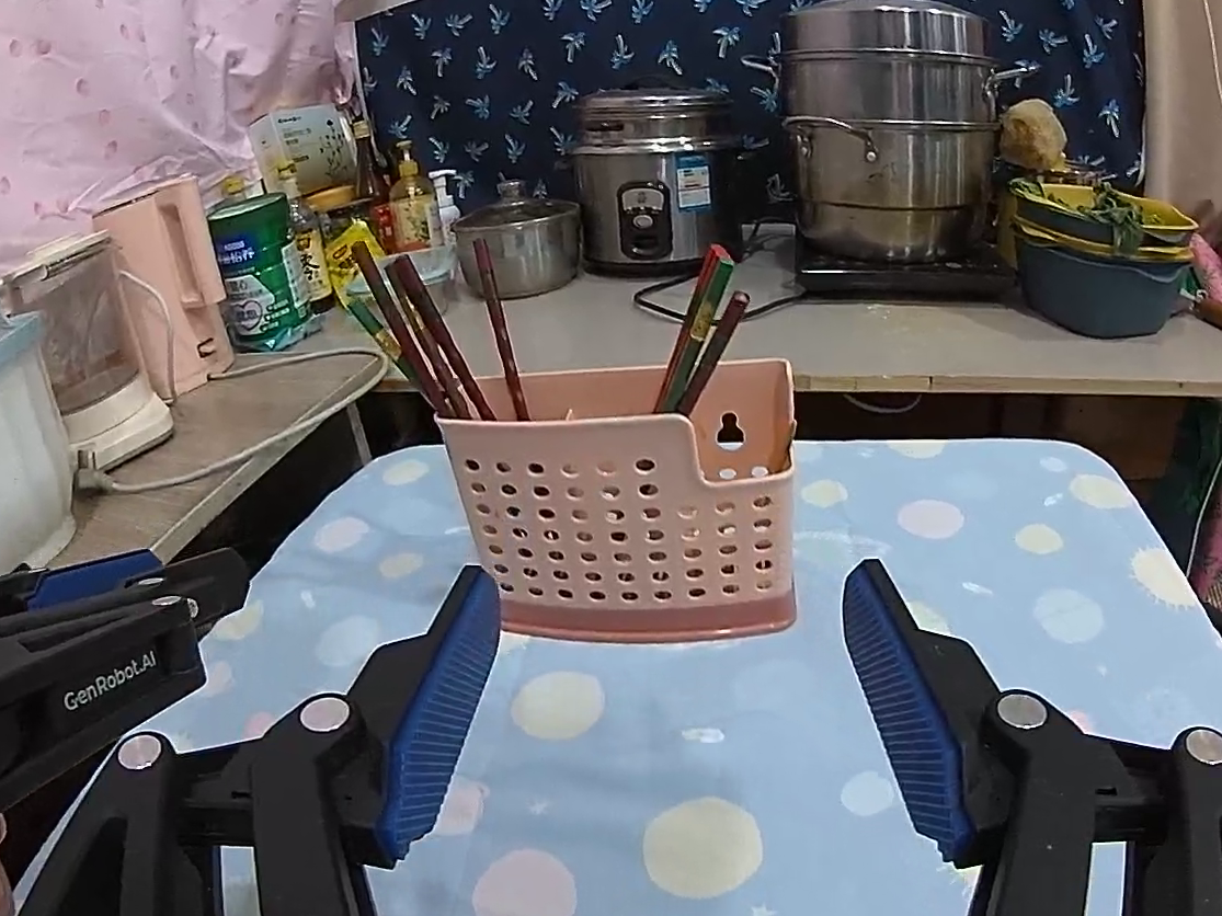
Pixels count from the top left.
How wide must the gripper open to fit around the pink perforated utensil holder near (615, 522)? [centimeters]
~17.8 centimeters
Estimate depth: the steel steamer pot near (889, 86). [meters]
~0.674 meters
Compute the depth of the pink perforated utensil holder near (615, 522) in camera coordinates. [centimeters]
~34.9 centimeters
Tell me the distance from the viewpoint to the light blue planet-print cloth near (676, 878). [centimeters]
~24.1 centimeters
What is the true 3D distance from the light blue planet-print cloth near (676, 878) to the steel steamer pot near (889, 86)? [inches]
~29.6 inches
